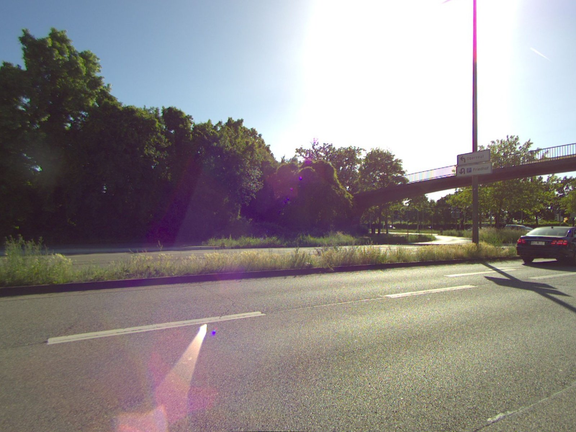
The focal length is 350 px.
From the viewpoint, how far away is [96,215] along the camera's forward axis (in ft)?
80.8

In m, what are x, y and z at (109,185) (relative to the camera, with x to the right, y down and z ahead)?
(-11.73, -1.93, 22.90)

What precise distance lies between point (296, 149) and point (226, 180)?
3448 cm

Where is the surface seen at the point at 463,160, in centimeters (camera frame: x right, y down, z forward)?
(801, -245, 1655)

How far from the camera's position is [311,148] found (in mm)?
61728

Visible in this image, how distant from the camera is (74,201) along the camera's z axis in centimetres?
2269

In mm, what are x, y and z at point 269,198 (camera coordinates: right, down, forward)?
(-2275, -2070, 43611)

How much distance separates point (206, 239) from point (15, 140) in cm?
1402

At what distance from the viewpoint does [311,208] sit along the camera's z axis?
36.5 metres

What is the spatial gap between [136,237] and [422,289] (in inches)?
923

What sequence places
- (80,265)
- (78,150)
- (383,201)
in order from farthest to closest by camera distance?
(383,201) → (78,150) → (80,265)

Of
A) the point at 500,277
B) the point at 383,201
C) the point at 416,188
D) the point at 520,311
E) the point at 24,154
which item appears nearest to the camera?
the point at 520,311

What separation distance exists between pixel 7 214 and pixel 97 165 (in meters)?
5.94

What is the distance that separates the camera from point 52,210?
22.1 metres

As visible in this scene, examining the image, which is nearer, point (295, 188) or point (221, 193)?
point (221, 193)

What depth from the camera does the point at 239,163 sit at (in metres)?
29.3

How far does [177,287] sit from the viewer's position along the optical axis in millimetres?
8357

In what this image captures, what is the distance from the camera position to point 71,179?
22104 mm

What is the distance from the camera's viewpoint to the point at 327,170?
37159 millimetres

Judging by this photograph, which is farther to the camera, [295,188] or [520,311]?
[295,188]

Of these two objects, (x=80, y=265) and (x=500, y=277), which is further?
(x=80, y=265)

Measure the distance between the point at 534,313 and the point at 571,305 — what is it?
1.34 meters

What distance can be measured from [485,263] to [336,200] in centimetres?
2227
